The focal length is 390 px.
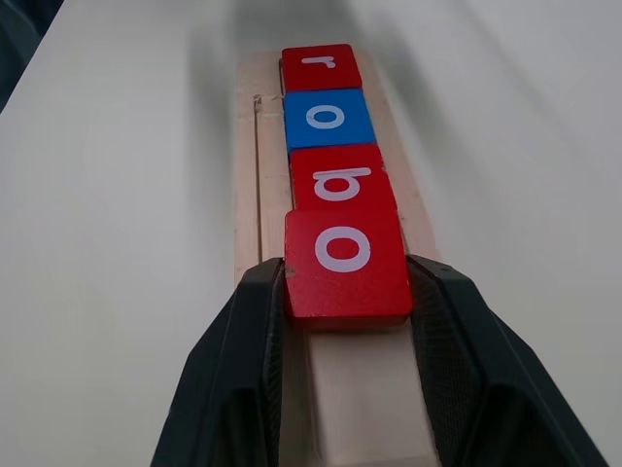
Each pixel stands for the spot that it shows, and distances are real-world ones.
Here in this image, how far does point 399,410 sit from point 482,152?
106mm

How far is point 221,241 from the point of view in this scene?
5.02 inches

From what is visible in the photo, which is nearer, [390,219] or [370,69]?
[390,219]

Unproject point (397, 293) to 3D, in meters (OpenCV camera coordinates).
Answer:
(0.021, 0.014, 0.088)

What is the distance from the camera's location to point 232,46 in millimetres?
189

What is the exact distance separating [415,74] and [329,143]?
0.074m

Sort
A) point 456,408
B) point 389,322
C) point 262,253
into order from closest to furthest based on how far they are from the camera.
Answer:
point 456,408 → point 389,322 → point 262,253

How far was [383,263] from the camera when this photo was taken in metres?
0.093

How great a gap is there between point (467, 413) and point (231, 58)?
0.177 m

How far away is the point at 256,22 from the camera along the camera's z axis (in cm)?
20.2

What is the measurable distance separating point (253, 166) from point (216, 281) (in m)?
0.044

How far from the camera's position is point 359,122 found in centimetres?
14.0

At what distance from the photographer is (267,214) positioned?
4.92 inches

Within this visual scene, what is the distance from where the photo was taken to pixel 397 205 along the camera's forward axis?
126mm

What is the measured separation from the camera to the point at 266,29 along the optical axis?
0.198m

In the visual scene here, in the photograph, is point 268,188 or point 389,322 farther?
point 268,188

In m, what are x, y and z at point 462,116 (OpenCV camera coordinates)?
(0.065, -0.050, 0.162)

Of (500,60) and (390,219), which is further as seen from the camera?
(500,60)

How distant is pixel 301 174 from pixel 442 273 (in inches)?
2.37

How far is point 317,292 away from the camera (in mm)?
89

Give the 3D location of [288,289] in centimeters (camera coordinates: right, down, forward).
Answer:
(-0.5, 1.3, 9.0)

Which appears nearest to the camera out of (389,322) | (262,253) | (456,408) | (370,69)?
(456,408)

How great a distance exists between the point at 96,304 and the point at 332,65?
0.412 feet
